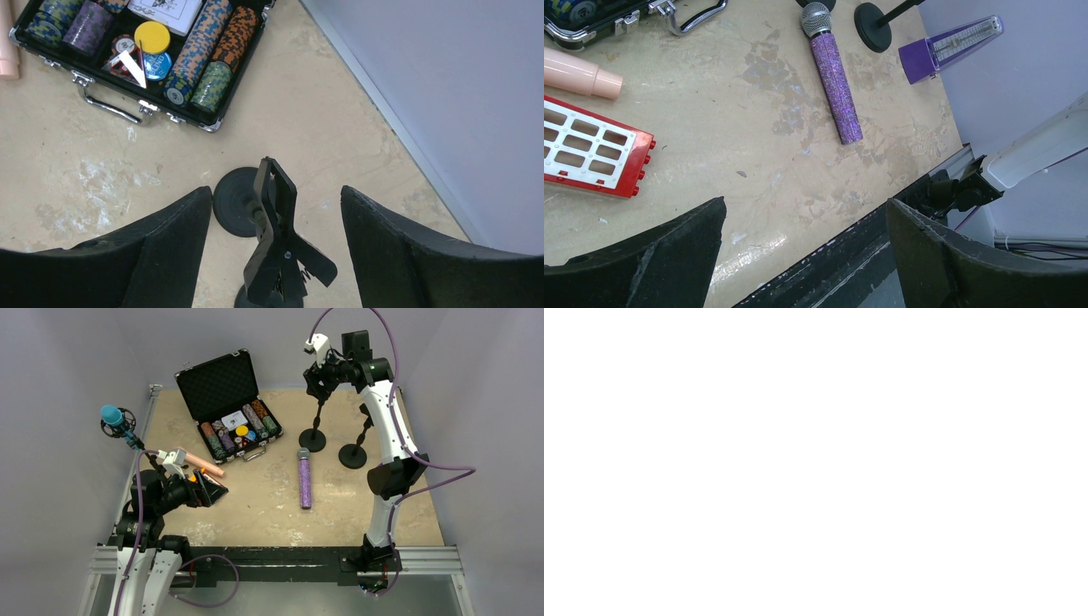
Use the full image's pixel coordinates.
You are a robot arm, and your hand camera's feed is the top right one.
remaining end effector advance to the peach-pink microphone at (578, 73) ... 5.4 in
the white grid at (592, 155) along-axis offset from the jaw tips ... 2.9 in
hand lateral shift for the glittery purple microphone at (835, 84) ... right 1.3 in
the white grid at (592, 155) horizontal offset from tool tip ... left 7.3 in
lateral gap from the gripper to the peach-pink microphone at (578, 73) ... left 8.1 in
